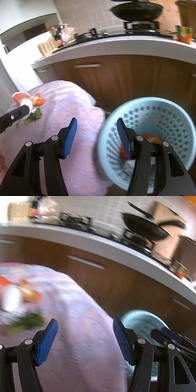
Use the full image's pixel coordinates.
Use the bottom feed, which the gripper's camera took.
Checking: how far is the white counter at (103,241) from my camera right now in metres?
approx. 0.35 metres
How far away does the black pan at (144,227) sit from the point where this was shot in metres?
approx. 0.41 metres
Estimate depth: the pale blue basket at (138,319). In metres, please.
approx. 0.41 metres
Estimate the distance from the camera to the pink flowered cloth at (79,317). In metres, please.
approx. 0.23 metres
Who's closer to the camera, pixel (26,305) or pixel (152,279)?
pixel (26,305)
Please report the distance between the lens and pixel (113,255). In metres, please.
approx. 0.35 metres
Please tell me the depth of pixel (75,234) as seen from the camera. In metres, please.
approx. 0.34 metres
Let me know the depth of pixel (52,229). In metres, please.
approx. 0.34 metres
